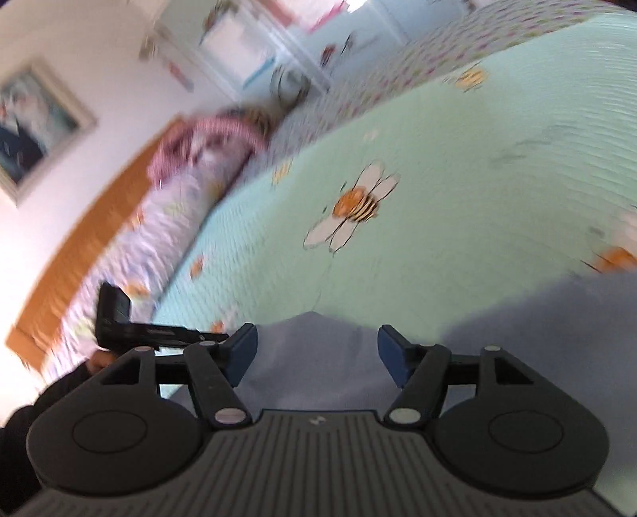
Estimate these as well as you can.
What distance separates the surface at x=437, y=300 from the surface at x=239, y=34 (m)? Roughly 2.459 m.
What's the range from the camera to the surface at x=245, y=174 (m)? 1.188 m from the camera.
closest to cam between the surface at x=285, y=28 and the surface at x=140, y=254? That's the surface at x=140, y=254.
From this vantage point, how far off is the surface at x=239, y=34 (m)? The camera is 1.745 m from the surface at x=239, y=34.
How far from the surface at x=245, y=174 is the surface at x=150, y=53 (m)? The distance is about 1.745 m.
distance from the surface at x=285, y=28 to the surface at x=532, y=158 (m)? Around 2.206 m, point to point.
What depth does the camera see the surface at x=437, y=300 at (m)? I'd say 0.242 m.
